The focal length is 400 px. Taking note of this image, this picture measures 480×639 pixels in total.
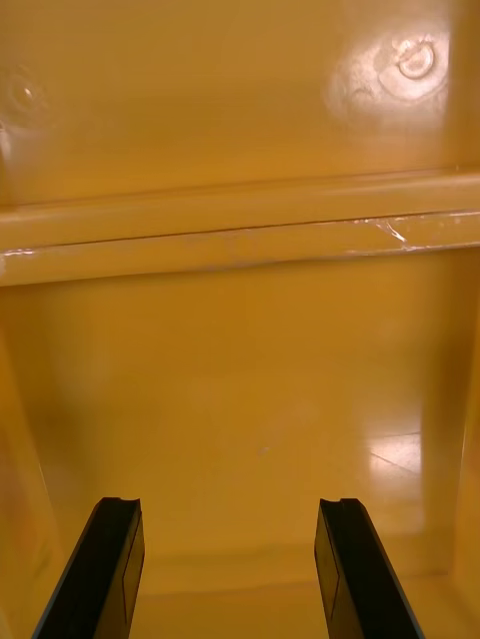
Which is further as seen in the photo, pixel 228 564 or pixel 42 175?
pixel 228 564

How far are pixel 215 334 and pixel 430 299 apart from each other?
0.452ft

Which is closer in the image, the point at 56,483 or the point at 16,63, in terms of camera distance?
the point at 16,63

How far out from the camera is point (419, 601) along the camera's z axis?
299 millimetres

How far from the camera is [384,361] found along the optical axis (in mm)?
260

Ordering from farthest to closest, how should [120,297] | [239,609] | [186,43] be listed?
[239,609]
[120,297]
[186,43]

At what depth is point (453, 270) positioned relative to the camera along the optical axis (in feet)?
0.798

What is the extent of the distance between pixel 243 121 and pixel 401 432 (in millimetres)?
229

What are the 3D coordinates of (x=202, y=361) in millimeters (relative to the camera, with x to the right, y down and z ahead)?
(-19, 28, 255)

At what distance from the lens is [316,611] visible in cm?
30.0

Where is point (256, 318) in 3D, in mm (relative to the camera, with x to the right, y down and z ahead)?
(16, -1, 248)

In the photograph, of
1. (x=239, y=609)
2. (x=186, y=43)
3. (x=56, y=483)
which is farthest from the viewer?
(x=239, y=609)

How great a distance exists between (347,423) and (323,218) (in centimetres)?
16.1

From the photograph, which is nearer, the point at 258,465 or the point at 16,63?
the point at 16,63

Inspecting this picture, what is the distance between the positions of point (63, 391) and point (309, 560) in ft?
0.750

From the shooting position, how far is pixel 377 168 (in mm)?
224

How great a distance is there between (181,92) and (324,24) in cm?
8.1

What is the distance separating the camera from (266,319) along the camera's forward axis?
24.8cm

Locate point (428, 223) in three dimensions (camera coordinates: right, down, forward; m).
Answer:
(0.086, -0.042, 0.171)

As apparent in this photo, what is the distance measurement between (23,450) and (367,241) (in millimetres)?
245

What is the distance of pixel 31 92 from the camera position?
20.7 centimetres

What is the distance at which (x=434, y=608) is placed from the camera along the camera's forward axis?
0.295 meters

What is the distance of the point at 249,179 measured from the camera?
223 millimetres
